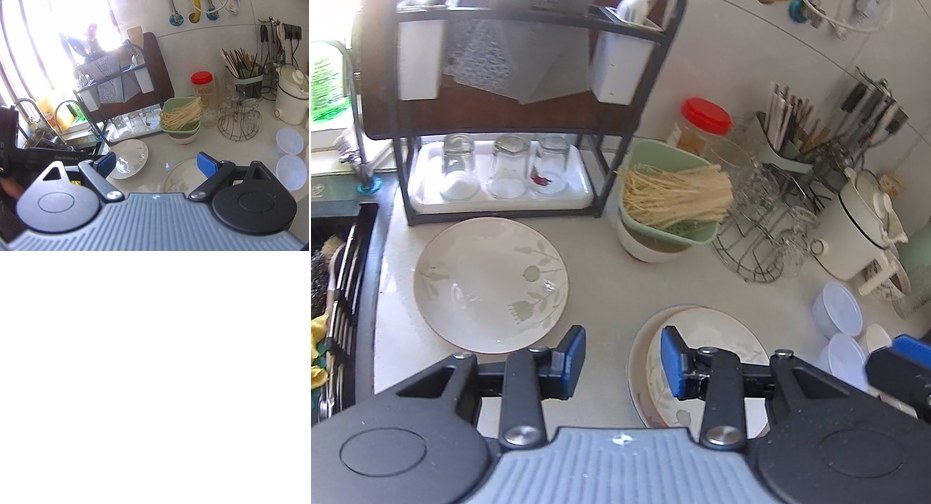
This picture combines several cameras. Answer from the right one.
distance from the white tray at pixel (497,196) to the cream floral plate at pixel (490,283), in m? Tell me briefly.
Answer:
Straight line: 0.141 meters.
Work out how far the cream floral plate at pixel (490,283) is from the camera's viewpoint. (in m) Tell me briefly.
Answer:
About 0.398 meters.
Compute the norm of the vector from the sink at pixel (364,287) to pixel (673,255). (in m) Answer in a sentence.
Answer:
I get 0.405 meters.
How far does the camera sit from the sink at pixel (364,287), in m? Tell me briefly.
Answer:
Estimated at 0.333 meters.
